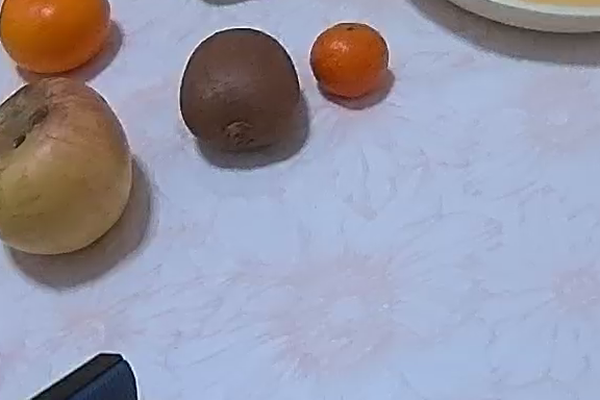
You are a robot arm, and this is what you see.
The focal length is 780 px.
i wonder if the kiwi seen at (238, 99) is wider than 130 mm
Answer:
No
